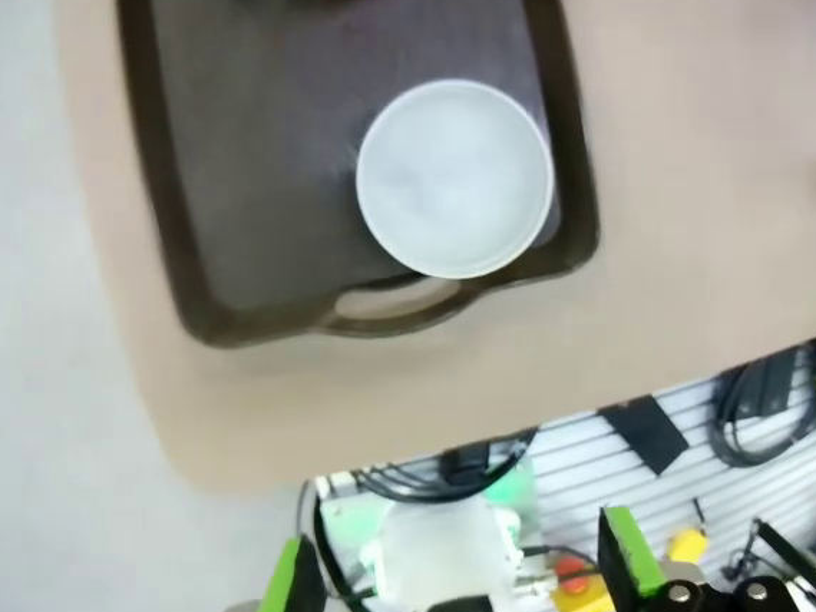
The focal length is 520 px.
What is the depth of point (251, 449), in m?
0.376
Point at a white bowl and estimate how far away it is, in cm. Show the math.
Pixel: (455, 179)
Opposite edges: (356, 179), (552, 179)
Size in the image = 552 − 356 = 196 px
Real size ≈ 12.4 cm
Distance from the camera = focal length × real size ÷ size in the image = 520 × 12.4 ÷ 196 = 32.9 cm
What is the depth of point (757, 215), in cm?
37.4
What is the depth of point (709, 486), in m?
0.629
